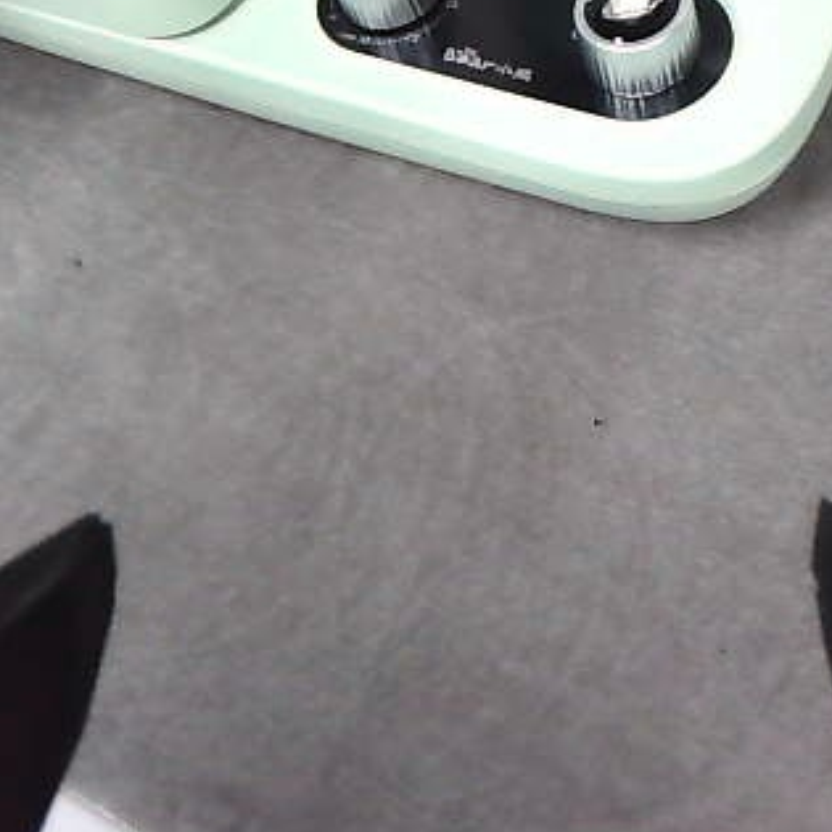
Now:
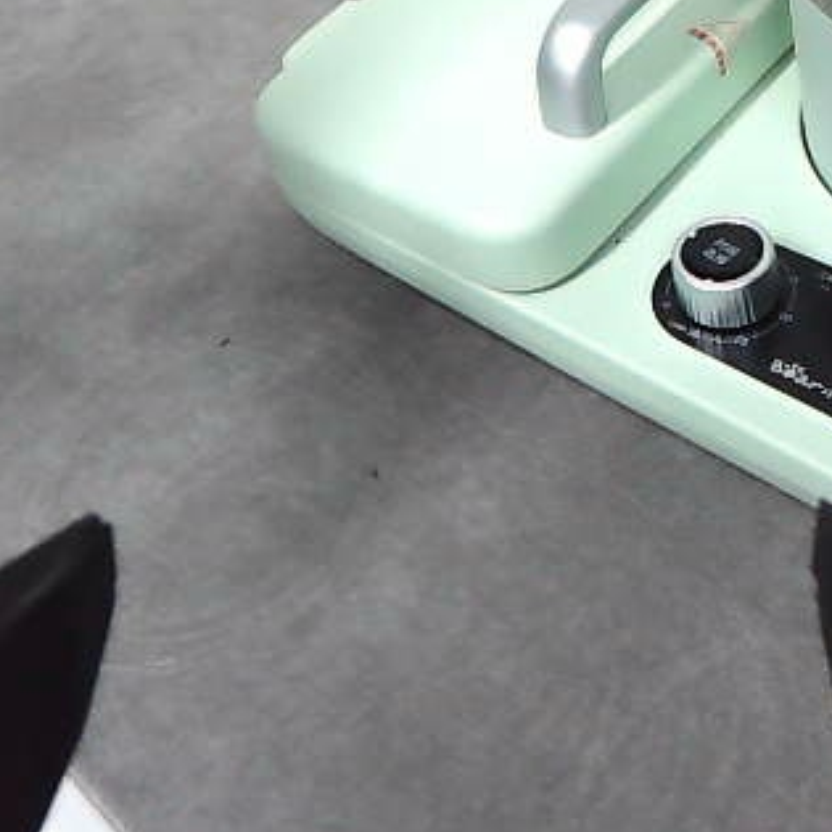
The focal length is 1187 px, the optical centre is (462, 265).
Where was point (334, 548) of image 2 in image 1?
[49, 346]
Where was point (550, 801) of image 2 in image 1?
[308, 526]
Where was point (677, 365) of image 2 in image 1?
[354, 77]
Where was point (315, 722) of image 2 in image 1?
[62, 517]
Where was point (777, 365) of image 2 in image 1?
[450, 54]
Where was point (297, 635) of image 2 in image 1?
[26, 440]
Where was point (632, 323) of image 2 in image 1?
[302, 43]
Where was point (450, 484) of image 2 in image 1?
[159, 256]
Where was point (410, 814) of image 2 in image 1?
[173, 576]
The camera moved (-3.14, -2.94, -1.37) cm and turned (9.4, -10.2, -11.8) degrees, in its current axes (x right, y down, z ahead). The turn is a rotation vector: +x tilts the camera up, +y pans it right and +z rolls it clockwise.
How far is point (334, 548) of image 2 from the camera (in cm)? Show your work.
Same point in image 1: (49, 346)
Lens distortion: small
With the camera's turn undone = (49, 346) rotated by (-9.4, 10.2, 11.8) degrees = (241, 473)
Disparity in x = 241 - 334 = -93 px
Pixels from centre = 241 - 462 = -221 px
Depth = (focal length · move right - pixels from centre · move ahead) / disparity = (1187 · (-3.14) - (-221) · (-1.37)) / (-93) = (-3727.18 - 302.77) / (-93) = -4029.95 / (-93) = 43.3 cm
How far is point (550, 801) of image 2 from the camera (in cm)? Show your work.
Same point in image 1: (308, 526)
Lens distortion: small
With the camera's turn undone = (308, 526) rotated by (-9.4, 10.2, 11.8) degrees = (444, 717)
Disparity in x = 444 - 550 = -106 px
Pixels from centre = 444 - 462 = -18 px
Depth = (focal length · move right - pixels from centre · move ahead) / disparity = (1187 · (-3.14) - (-18) · (-1.37)) / (-106) = (-3727.18 - 24.66) / (-106) = -3751.84 / (-106) = 35.4 cm
